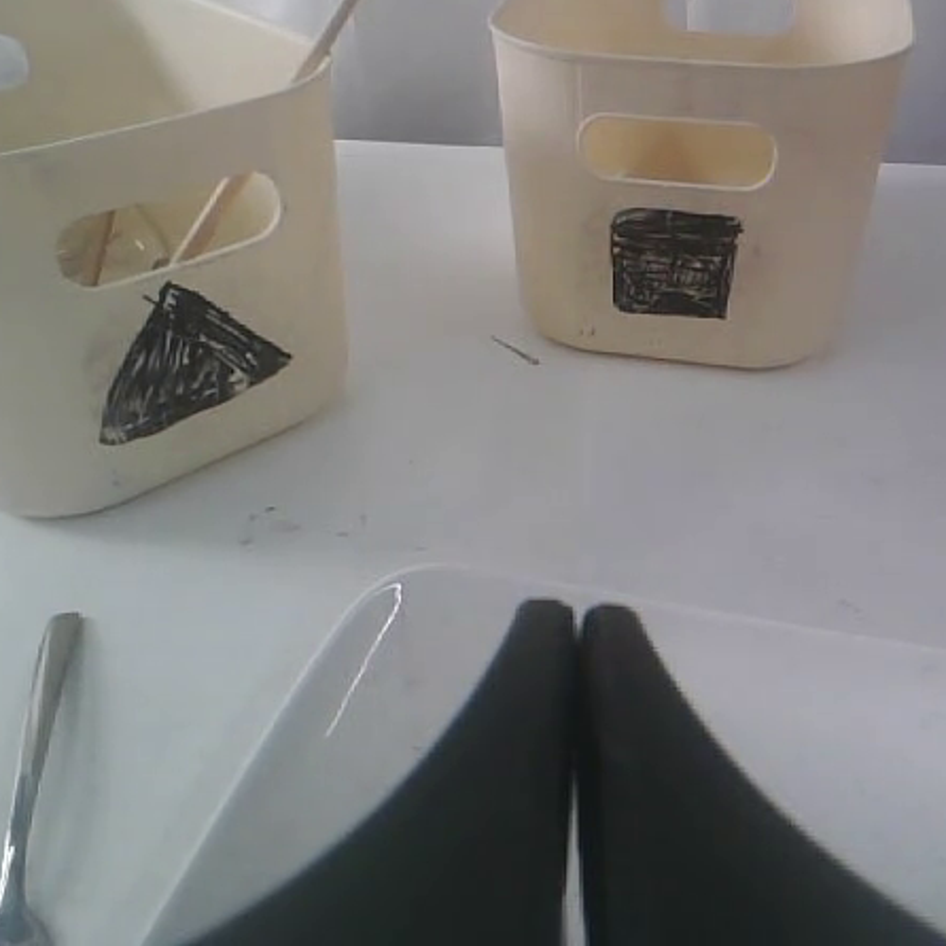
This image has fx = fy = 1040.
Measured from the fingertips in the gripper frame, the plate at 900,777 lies four inches to the right, six inches down and six inches forward.
